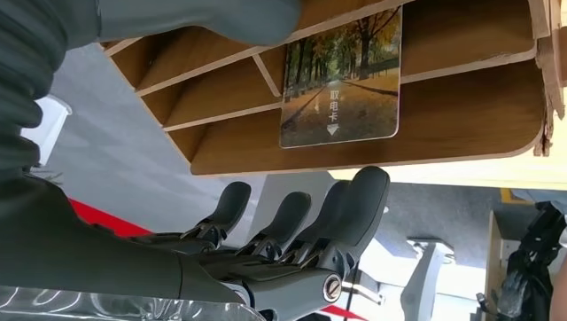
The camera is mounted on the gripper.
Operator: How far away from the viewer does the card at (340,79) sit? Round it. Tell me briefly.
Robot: The camera is 5 inches from the card at (340,79).
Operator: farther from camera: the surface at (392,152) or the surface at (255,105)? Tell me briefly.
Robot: Probably the surface at (255,105).
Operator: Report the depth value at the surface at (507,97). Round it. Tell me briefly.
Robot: I'd estimate 5 inches.
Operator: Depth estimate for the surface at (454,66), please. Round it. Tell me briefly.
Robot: 4 inches from the camera.
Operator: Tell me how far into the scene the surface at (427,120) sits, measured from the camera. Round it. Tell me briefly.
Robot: Roughly 5 inches.
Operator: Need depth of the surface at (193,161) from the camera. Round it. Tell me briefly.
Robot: That's 9 inches.
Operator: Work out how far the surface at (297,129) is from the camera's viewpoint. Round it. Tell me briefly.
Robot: 6 inches from the camera.
